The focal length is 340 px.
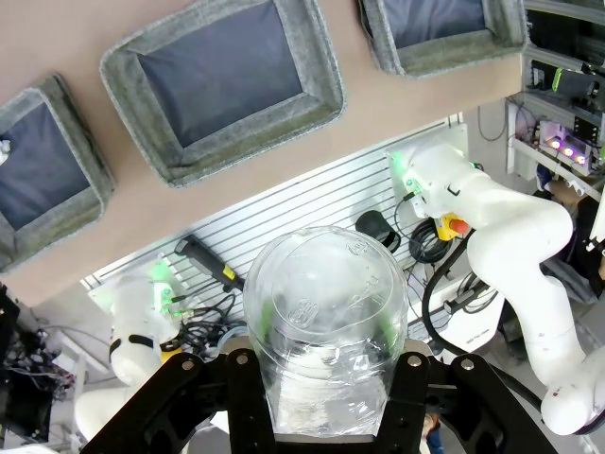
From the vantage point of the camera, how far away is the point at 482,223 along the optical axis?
624 millimetres

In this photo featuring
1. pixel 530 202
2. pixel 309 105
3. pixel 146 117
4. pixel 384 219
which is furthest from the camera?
pixel 384 219

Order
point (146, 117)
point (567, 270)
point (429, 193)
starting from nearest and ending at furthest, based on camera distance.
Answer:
1. point (146, 117)
2. point (429, 193)
3. point (567, 270)

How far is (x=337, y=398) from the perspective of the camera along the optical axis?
109 mm

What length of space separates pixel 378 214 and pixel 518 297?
16.83 inches

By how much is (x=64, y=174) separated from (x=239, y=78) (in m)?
0.32

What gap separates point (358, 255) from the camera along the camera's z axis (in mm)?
123

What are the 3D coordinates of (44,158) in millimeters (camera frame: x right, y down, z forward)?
(-414, -115, 423)

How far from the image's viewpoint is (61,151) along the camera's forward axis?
0.43 m

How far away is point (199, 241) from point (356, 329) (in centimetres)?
72.7

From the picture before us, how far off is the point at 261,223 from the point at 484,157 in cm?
164.6

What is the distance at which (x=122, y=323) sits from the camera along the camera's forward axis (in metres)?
0.66

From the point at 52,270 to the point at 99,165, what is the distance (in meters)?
0.27

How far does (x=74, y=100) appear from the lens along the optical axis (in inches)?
15.75

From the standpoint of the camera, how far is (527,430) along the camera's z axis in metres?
0.07

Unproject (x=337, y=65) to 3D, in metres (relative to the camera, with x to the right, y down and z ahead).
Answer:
(0.041, -0.222, 0.424)

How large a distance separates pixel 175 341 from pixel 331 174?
0.62 meters

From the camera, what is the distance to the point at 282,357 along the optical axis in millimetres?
105

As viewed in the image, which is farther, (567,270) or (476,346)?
(567,270)

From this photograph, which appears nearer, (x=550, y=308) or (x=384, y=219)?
(x=550, y=308)

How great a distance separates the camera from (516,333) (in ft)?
8.00

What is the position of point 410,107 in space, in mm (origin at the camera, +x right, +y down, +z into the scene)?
(186, -223, 575)

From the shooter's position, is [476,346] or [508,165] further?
[508,165]
